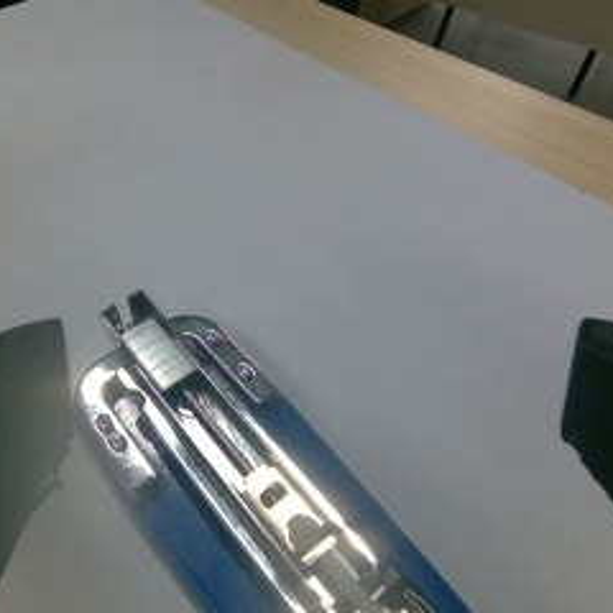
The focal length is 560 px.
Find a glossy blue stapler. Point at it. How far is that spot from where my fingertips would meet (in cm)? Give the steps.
Where the fingertips would meet: pixel (311, 338), depth ≈ 11.2 cm
Glossy blue stapler: pixel (269, 529), depth ≈ 13.0 cm
Forward = object depth - fingertip depth = 13.0 - 11.2 = 1.8 cm
Right of the fingertips ≈ -0.8 cm
Down from the fingertips ≈ 4.6 cm
Total distance = √(forward² + right² + down²) = √(1.8² + (-0.8)² + 4.6²) = 5.0 cm
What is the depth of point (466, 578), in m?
0.150
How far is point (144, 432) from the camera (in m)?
0.161
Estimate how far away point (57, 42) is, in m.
0.367
